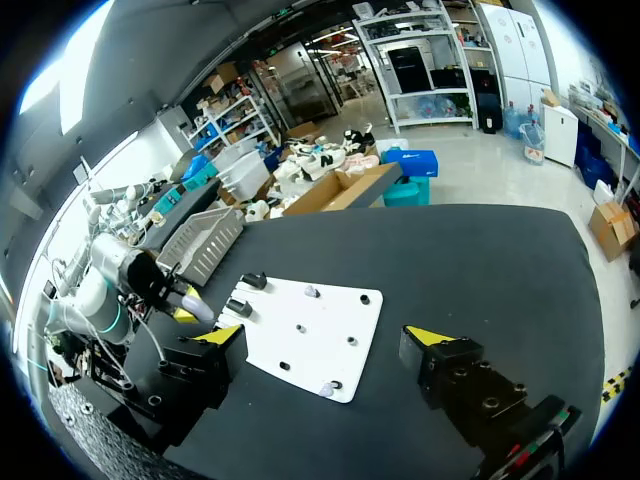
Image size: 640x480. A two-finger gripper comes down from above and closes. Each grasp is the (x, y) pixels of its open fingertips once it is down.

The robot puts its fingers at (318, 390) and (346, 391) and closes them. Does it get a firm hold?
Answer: Yes

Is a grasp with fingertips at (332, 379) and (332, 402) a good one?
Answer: Yes

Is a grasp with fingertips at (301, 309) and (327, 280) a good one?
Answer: Yes

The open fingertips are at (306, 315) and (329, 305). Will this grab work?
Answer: No

